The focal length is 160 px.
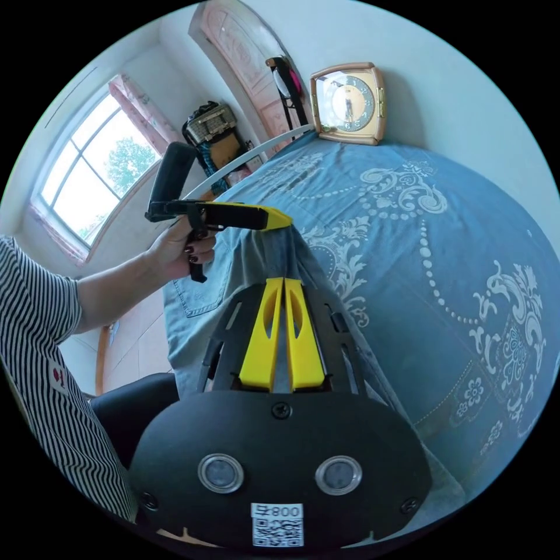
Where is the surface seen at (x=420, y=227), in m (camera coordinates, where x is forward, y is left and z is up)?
(0.225, -0.246, 0.103)

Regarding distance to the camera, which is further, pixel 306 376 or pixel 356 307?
pixel 356 307

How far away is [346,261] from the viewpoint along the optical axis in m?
0.255

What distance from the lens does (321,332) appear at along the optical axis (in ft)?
0.259

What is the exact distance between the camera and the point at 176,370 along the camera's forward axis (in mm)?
244

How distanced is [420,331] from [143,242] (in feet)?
10.897

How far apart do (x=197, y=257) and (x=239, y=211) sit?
0.296ft

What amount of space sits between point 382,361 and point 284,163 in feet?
2.353

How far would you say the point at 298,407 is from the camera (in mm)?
45

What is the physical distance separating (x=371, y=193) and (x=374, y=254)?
177 millimetres

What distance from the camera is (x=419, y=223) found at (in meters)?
0.228

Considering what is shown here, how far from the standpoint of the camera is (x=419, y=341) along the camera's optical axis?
15.8cm

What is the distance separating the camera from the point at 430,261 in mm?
195

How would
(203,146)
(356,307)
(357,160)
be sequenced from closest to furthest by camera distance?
(356,307) < (357,160) < (203,146)

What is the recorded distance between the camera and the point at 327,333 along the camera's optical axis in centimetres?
7.8

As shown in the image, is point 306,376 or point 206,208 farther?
point 206,208

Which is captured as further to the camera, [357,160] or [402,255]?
[357,160]

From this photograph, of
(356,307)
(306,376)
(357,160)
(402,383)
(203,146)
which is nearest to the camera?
(306,376)

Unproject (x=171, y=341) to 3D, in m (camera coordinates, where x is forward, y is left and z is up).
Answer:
(0.274, 0.225, -0.114)

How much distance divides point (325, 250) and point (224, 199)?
1.683 ft

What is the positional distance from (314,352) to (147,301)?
2.256m

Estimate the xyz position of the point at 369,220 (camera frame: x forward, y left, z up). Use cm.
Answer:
(27.6, -16.4, 12.2)

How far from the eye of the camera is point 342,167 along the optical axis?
0.403 m
